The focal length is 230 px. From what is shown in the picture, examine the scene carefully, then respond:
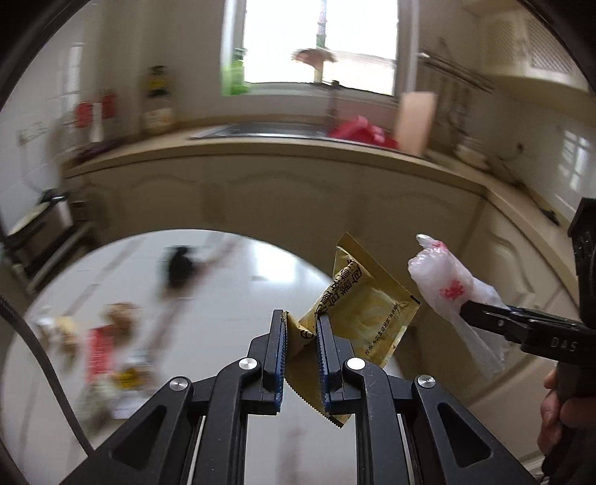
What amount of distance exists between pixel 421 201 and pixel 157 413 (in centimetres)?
79.3

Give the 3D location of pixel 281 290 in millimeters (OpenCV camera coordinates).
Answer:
(-23, 40, 340)

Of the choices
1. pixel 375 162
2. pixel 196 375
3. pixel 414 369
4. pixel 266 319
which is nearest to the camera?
pixel 196 375

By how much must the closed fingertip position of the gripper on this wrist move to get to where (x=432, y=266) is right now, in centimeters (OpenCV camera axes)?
(12.2, -3.1, 6.2)

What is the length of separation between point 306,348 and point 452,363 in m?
0.887

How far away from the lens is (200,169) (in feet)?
2.190

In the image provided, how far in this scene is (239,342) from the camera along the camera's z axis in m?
0.270

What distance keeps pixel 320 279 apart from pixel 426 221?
55.2 centimetres

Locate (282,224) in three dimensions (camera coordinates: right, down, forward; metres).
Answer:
(-0.047, -0.123, 0.770)

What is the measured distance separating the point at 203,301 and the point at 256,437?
0.194m

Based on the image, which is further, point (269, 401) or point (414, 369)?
point (414, 369)

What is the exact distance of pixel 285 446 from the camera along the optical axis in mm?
181

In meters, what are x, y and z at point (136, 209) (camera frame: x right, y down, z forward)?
(-0.622, -0.205, 0.767)

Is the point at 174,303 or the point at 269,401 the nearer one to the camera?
the point at 269,401

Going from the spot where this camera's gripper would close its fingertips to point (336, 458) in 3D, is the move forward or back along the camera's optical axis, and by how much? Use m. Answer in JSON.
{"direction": "forward", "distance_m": 0.042}

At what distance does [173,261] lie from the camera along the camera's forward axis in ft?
1.211

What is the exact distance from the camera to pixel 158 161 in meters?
0.649

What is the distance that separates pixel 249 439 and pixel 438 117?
56.64 inches

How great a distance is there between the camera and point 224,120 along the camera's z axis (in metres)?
1.055

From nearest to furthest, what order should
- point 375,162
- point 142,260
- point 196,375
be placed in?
point 196,375 → point 142,260 → point 375,162

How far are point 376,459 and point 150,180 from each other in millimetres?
903

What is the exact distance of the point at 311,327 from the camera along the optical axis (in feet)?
0.383

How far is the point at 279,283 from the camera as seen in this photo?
1.150ft

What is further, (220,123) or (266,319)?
(220,123)

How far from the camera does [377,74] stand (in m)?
0.933

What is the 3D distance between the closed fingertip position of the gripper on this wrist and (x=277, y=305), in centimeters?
19.1

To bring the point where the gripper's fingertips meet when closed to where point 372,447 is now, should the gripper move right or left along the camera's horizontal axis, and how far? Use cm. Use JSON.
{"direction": "right", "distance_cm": 1.8}
